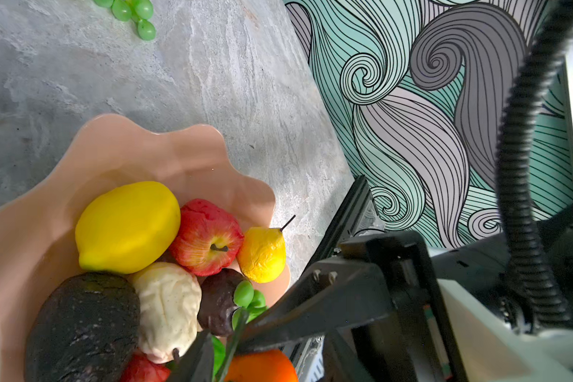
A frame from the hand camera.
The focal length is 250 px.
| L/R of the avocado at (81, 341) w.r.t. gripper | left |
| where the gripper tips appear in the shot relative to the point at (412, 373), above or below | above |
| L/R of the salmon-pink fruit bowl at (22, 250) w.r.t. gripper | left |
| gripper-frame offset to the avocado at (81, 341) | left 10 centimetres; down 3 centimetres; forward 2 centimetres |
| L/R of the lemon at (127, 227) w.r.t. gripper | left |
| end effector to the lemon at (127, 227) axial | 9 centimetres |
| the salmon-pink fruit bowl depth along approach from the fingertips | 6 centimetres |
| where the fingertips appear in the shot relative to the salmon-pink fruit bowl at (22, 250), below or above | below |
